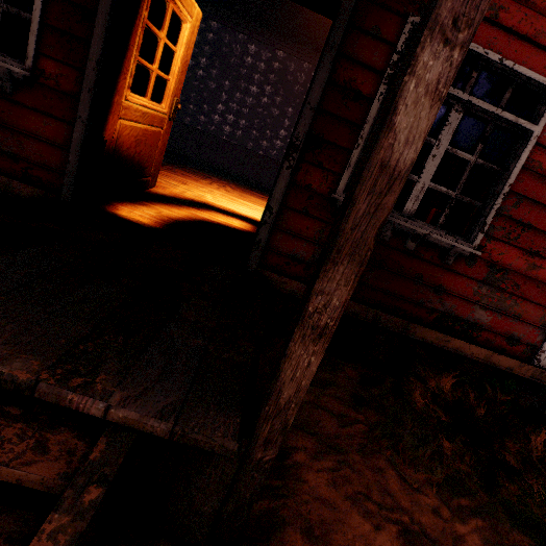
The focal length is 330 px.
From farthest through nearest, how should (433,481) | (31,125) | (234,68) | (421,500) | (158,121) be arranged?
(234,68), (158,121), (31,125), (433,481), (421,500)

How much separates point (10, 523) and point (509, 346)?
3.91 m

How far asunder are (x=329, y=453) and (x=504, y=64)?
3239 mm

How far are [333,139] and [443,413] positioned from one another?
2459 mm

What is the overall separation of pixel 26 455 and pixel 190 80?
10.7 m

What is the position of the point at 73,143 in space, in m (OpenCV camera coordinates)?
(-1.59, -1.05, 2.74)

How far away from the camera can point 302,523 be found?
1.82 m

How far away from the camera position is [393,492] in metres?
2.18

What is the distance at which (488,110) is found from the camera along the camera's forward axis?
2.58 metres

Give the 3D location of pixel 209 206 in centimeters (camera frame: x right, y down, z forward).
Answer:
(-86, -94, 466)

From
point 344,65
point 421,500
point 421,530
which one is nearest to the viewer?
point 421,530

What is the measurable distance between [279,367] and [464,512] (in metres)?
1.98

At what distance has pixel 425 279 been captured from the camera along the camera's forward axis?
3.11 m

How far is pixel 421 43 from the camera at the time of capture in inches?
37.0

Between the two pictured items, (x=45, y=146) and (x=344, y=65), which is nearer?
(x=344, y=65)

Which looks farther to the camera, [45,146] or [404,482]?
[45,146]

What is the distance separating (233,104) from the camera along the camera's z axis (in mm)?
9842

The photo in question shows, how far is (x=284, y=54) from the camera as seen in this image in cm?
933

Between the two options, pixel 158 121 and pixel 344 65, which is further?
pixel 158 121

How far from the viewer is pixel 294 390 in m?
1.35

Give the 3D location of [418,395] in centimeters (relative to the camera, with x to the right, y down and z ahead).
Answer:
(124, 103, 281)

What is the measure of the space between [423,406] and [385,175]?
96.4 inches

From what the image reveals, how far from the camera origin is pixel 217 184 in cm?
671
